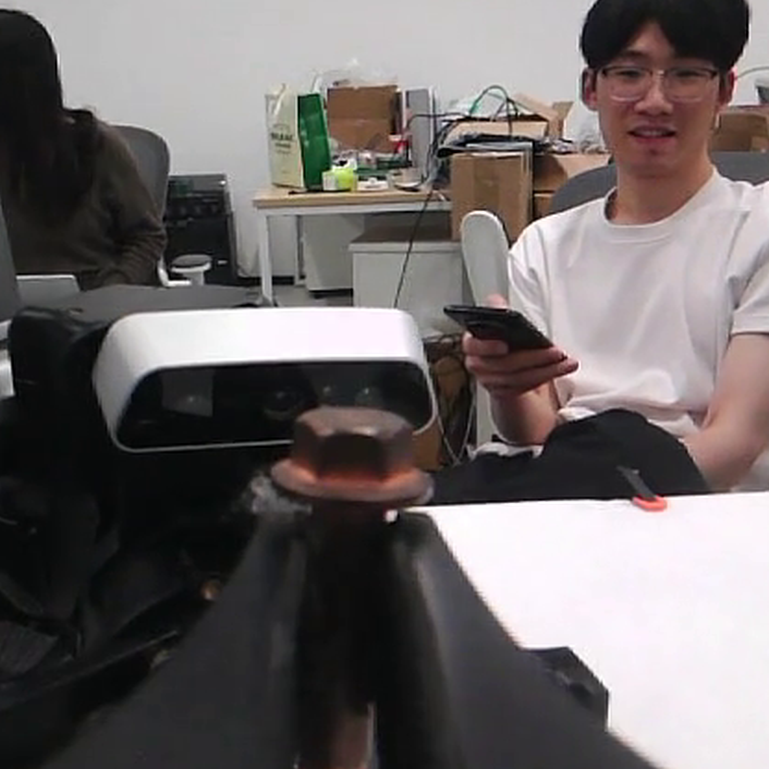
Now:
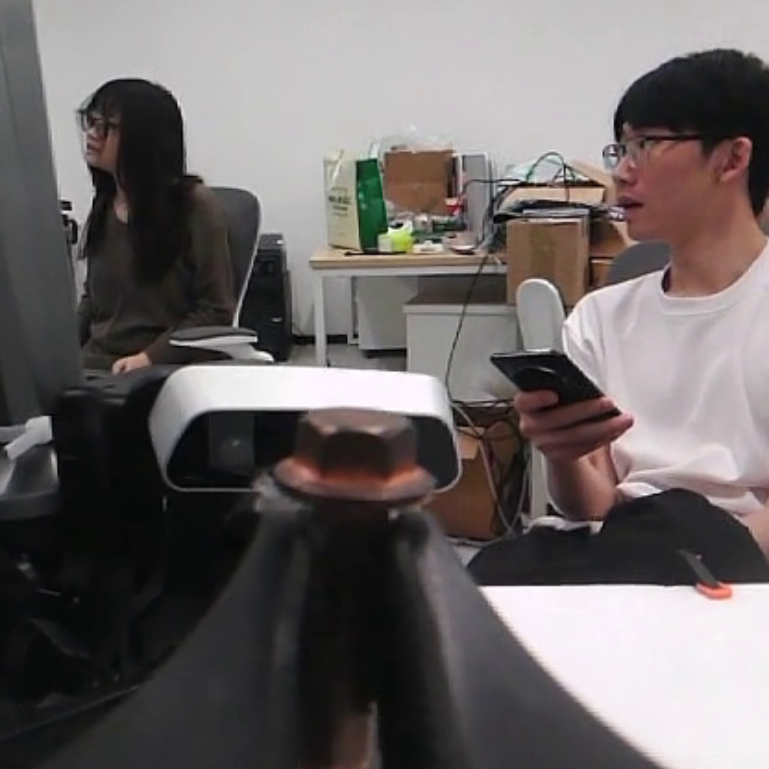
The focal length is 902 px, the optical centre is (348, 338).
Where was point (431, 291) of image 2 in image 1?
[376, 229]
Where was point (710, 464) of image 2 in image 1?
[650, 389]
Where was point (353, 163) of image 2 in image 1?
[295, 98]
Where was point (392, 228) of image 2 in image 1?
[336, 165]
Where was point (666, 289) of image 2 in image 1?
[610, 217]
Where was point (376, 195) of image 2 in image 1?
[319, 131]
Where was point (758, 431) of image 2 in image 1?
[697, 356]
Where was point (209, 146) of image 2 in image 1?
[147, 82]
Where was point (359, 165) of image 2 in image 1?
[301, 100]
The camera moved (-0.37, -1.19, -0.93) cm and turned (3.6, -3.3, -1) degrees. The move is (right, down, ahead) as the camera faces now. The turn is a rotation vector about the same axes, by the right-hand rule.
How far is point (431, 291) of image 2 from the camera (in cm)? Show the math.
Match in image 1: (376, 229)
Lens distortion: small
Corrected for the turn = (376, 229) rotated by (-3.6, 3.3, 1) degrees = (429, 287)
Shift in y = 287 - 291 = -4 px, too small to triangulate
Depth ≈ 304.6 cm
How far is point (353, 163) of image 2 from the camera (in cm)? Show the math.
Match in image 1: (295, 98)
Lens distortion: small
Corrected for the turn = (295, 98) rotated by (-3.6, 3.3, 1) degrees = (351, 158)
Shift in y = 158 - 163 = -5 px, too small to triangulate
Depth ≈ 289.8 cm
